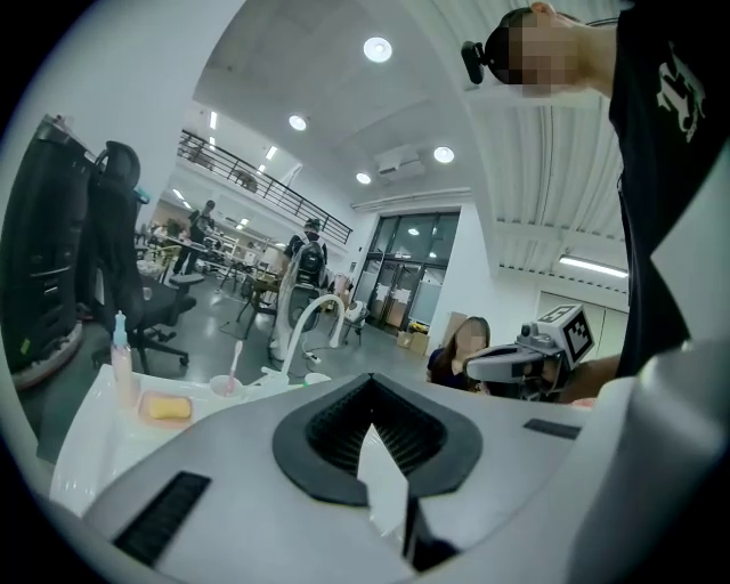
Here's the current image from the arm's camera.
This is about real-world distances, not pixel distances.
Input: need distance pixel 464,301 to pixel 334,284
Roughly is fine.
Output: Approximately 4.8 meters.
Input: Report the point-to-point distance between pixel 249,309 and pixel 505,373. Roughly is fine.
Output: Approximately 3.3 meters.
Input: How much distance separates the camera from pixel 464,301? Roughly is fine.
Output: Approximately 4.0 meters.
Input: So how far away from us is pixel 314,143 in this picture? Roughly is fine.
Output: Approximately 5.1 meters.
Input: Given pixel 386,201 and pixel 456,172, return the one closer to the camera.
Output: Pixel 456,172.
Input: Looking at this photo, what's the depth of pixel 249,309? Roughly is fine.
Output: Approximately 2.6 meters.
